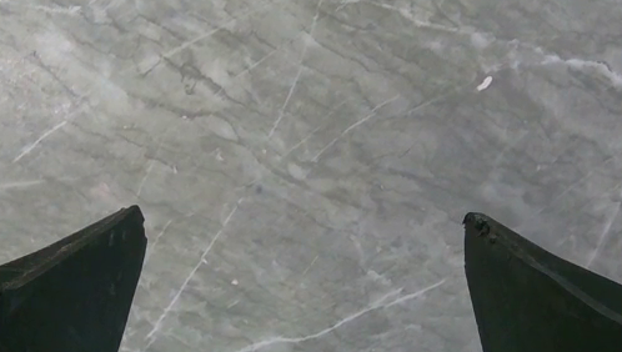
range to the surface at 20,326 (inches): 4
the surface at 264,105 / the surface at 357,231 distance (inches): 3
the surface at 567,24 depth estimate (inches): 9
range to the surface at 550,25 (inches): 9
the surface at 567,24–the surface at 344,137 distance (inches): 4
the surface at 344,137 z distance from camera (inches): 10
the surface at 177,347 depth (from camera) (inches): 11
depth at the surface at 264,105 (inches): 10
